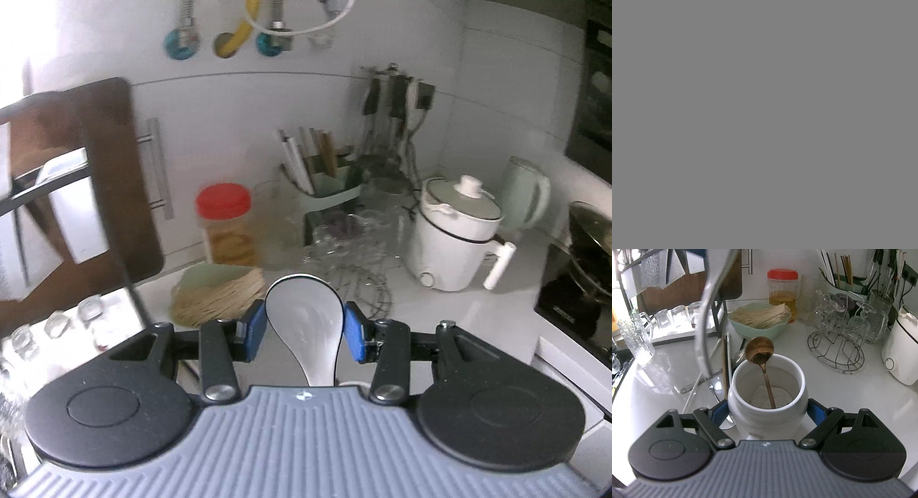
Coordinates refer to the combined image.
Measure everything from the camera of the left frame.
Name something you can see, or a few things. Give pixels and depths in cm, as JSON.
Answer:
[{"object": "steel spoon", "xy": [306, 326], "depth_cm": 15.2}]

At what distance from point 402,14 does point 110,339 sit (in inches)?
37.54

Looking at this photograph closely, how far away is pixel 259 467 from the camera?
4.0 cm

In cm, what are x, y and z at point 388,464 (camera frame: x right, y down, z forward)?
(1.6, 4.2, 4.0)

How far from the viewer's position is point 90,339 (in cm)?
32.6

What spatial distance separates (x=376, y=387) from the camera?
0.062 metres

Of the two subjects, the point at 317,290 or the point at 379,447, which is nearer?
the point at 379,447

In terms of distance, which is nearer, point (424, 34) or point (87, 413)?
point (87, 413)

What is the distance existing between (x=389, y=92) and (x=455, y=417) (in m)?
0.639

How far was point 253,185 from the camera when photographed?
1.804 feet

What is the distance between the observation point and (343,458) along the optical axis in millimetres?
42

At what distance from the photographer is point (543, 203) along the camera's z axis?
57.7 cm

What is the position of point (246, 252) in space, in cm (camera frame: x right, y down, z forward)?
(-10.3, 2.0, 49.7)

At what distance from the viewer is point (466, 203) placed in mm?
458

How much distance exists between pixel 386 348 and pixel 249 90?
0.482m

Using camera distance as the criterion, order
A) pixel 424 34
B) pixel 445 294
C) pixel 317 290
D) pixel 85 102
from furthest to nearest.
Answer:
pixel 424 34, pixel 445 294, pixel 85 102, pixel 317 290

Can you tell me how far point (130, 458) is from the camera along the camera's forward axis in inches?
1.39

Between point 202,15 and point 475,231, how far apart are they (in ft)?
1.891
